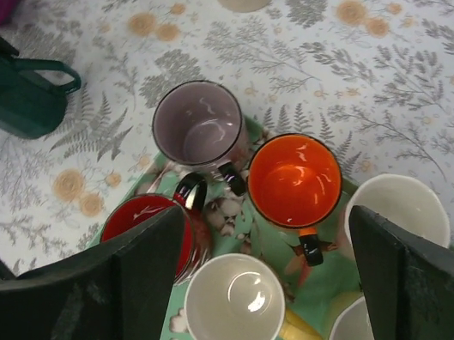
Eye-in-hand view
To touch the white mug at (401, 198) and then the black handle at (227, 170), should the gripper travel to the left or right?
left
If a tool sweeps the black handle leftward in the camera image, does the black handle get closer to the white mug?
no
